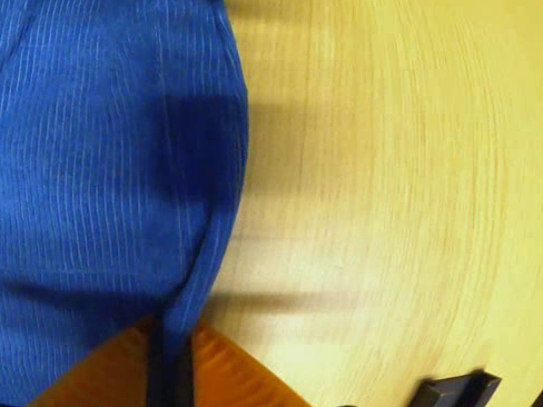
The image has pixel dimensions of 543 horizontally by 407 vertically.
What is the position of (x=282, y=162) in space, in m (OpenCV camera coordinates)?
(0.005, -0.019, 0.146)

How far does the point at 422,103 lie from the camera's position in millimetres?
162

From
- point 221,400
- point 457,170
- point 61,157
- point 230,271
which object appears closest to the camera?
point 221,400

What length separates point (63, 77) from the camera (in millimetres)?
121

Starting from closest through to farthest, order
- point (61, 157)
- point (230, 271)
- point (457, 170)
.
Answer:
point (61, 157) → point (230, 271) → point (457, 170)

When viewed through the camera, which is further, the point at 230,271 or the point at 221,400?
the point at 230,271

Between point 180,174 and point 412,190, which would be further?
point 412,190

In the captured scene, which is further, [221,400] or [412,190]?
[412,190]

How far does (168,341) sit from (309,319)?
0.192 feet

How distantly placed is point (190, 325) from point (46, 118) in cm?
11.0

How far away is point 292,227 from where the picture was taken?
5.71 inches

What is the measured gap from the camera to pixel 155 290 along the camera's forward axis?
12.5 cm

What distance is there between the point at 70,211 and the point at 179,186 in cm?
4.3

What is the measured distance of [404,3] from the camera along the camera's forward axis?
170mm

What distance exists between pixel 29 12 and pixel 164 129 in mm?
101

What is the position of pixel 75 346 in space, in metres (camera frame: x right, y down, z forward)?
(-0.072, 0.066, 0.114)

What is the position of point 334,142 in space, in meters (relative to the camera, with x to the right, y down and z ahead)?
(0.028, -0.029, 0.151)

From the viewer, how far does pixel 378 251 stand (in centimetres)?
15.1

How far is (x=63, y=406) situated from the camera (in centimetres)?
6.9

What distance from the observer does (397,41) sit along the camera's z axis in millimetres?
164

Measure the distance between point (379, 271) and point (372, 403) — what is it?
0.077m

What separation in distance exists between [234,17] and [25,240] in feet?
0.486

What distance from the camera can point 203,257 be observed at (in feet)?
0.425
